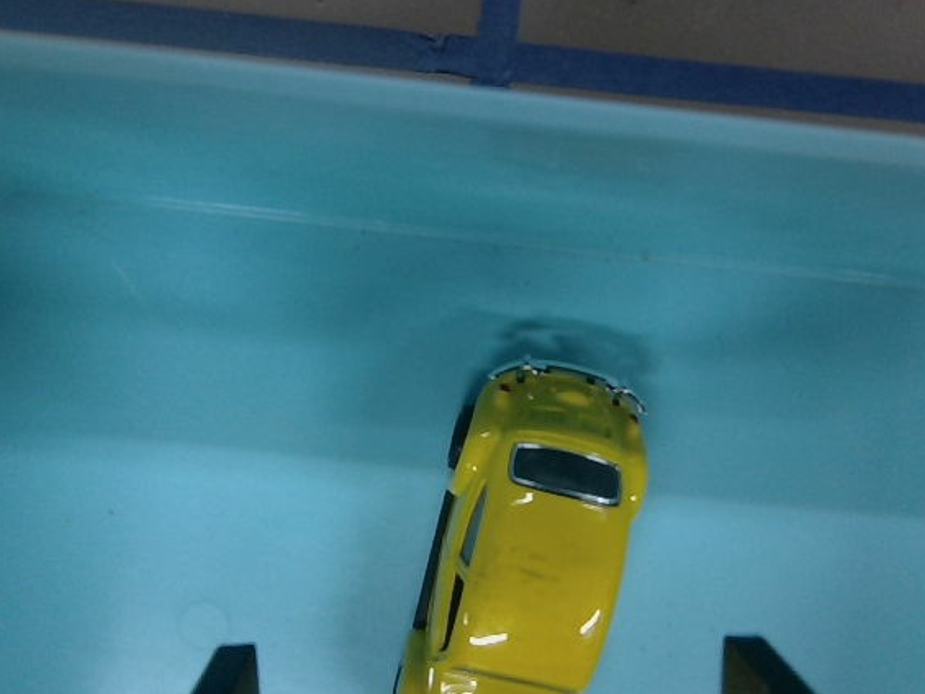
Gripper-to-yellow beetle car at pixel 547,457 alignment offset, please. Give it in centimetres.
Shift it 1.5cm right and 3.9cm up.
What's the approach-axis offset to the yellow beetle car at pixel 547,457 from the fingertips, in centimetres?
It's 1.8cm.
